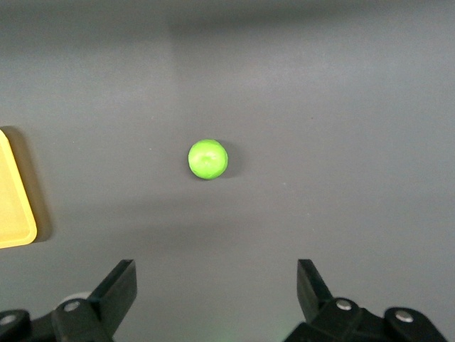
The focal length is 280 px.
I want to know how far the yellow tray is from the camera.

About 61.2 cm.

